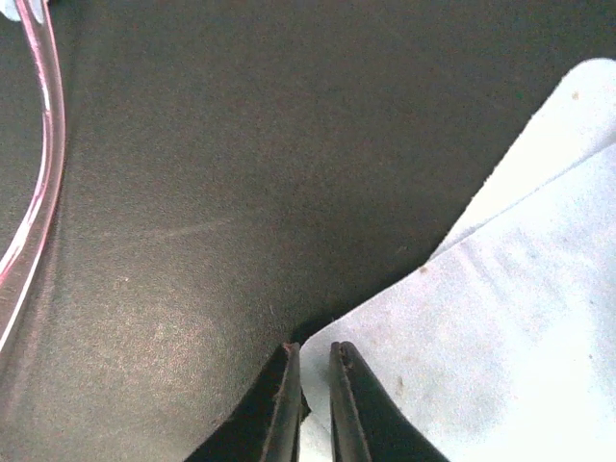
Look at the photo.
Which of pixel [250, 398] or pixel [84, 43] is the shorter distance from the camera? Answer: Pixel [250, 398]
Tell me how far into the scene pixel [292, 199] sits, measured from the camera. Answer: 0.094 m
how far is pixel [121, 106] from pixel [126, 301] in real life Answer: 0.050 m
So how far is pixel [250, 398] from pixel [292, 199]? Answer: 0.047 m
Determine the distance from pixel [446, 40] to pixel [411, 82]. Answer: 0.013 m
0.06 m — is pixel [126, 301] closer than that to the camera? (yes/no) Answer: No
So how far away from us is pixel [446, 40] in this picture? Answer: 0.089 m
